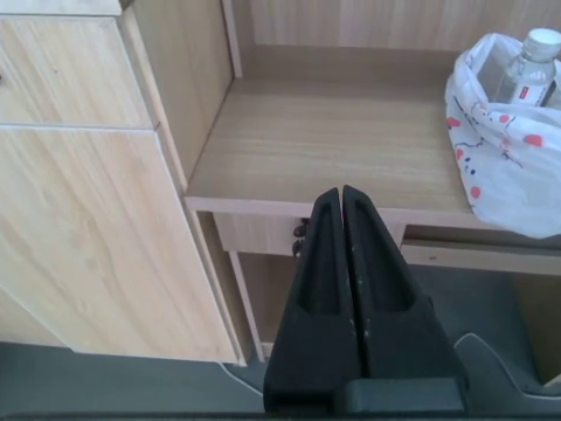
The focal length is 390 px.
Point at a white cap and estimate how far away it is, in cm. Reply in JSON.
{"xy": [542, 45], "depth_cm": 41.5}
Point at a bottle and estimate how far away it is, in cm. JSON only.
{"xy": [525, 87], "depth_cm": 45.2}
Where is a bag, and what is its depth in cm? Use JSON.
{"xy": [553, 159], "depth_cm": 42.5}
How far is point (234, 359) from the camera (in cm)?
87.6
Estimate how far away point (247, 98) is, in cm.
63.4
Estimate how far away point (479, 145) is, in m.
0.496
